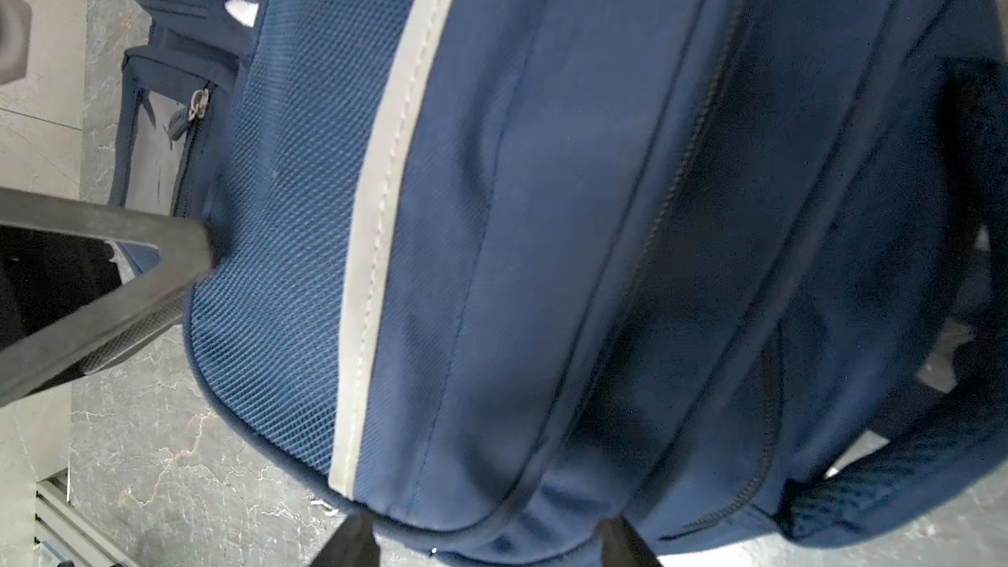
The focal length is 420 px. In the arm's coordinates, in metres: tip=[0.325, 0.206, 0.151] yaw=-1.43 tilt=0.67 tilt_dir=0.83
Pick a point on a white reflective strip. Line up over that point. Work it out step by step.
White reflective strip: at (376, 196)
Spot straight below the gripper: (619, 407)
Offset right in the picture ≈ -0.020 m
Offset up in the picture ≈ 0.070 m
Picture right, in the arm's axes = (cos(yaw), sin(yaw)) = (cos(-1.43), sin(-1.43)) = (0.140, -0.990)
Picture up, in the arm's axes = (-sin(yaw), cos(yaw)) = (0.990, 0.140)
Move = offset right × picture right + offset up × picture up = -0.020 × (0.140, -0.990) + 0.070 × (0.990, 0.140) = (0.067, 0.030) m
Goal = tip + move = (0.325, 0.206) + (0.067, 0.030) = (0.392, 0.236) m
Length of the move = √(0.067² + 0.030²) = 0.073 m
Lined up to begin with (within 0.02 m)? 0.073 ≥ 0.02, so no
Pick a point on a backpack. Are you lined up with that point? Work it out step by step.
Backpack: at (595, 178)
Spot straight below the gripper: (619, 407)
Offset right in the picture ≈ 0.024 m, after correcting for the viewing angle (in raw pixels, the point is left of the landing spot)
Offset up in the picture ≈ 0.070 m
Picture right, in the arm's axes = (cos(yaw), sin(yaw)) = (cos(-1.43), sin(-1.43)) = (0.140, -0.990)
Picture up, in the arm's axes = (-sin(yaw), cos(yaw)) = (0.990, 0.140)
Move = offset right × picture right + offset up × picture up = 0.024 × (0.140, -0.990) + 0.070 × (0.990, 0.140) = (0.073, -0.014) m
Goal = tip + move = (0.325, 0.206) + (0.073, -0.014) = (0.398, 0.192) m
Length of the move = √(0.073² + (-0.014)²) = 0.074 m
Lined up (within 0.02 m)? 0.074 ≥ 0.02, so no
